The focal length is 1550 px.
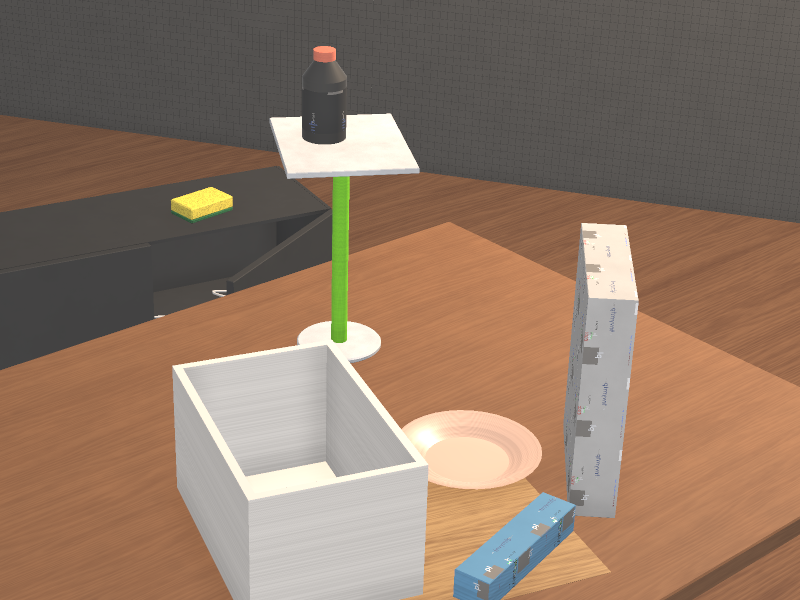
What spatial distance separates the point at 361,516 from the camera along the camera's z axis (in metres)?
1.648

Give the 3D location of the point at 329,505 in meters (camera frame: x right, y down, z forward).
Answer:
(-0.074, 0.215, 1.625)

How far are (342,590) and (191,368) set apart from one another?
332 millimetres

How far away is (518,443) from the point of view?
1.997m

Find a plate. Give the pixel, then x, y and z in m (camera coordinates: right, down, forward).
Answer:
[474, 448], at (0.096, 0.191, 1.998)

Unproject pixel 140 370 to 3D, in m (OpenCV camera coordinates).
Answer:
(-0.361, 0.098, 2.164)

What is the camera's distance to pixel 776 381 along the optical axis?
2.190 meters

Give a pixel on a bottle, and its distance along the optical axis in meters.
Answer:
(324, 99), 2.071 meters

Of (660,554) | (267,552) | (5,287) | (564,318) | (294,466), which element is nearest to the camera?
(267,552)

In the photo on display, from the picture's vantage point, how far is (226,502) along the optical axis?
1.673m

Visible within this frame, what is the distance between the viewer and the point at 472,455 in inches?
78.07

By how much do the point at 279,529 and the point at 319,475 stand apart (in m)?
0.321

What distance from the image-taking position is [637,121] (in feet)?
14.377

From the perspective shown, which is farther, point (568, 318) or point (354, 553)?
point (568, 318)

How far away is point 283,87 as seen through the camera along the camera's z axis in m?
4.647

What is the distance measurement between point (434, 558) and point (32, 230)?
1150 mm

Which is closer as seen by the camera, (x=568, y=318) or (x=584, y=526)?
(x=584, y=526)

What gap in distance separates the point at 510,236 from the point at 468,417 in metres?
2.225

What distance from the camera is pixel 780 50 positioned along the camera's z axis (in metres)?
4.185
